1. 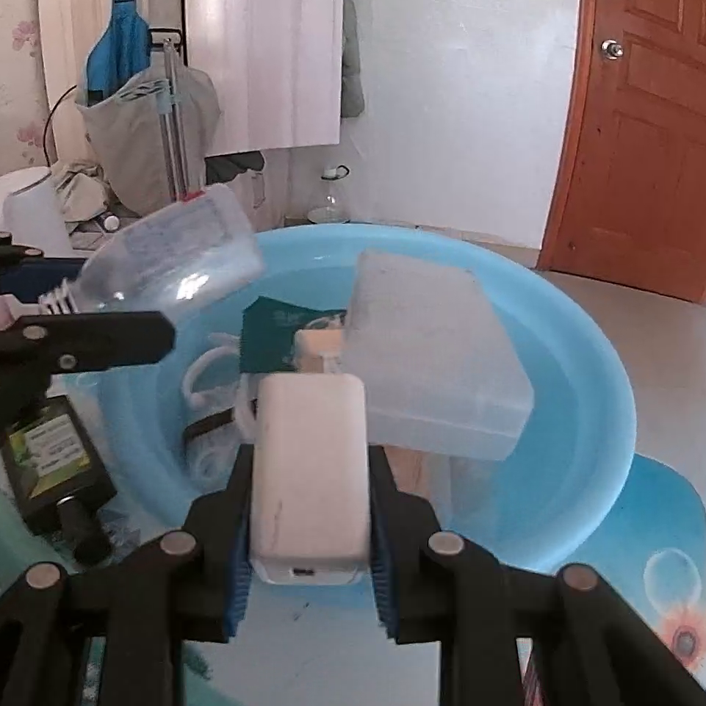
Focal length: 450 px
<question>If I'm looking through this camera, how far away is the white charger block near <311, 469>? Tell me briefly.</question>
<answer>It's roughly 98 mm from the lens.</answer>
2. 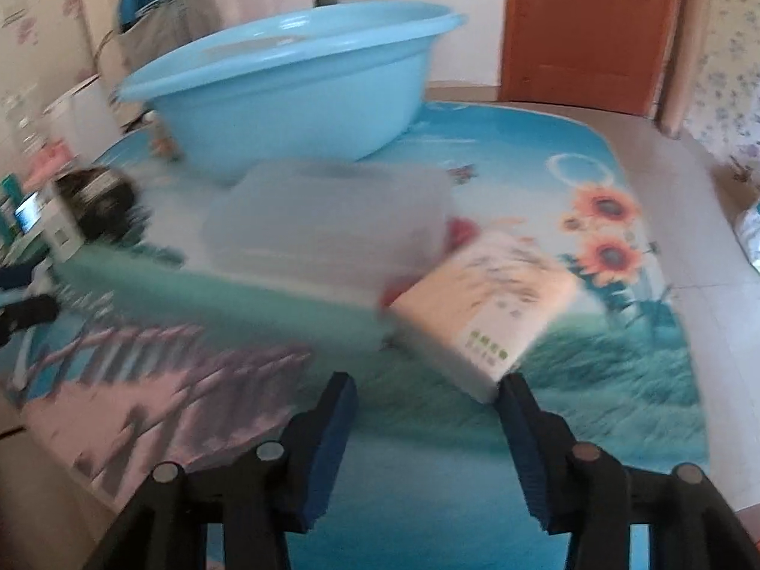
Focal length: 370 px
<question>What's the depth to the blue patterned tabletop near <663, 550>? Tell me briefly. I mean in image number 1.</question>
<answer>The depth is 172 mm.</answer>
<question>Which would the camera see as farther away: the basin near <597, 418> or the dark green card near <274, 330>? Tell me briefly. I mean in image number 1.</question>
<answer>My answer is the dark green card.</answer>
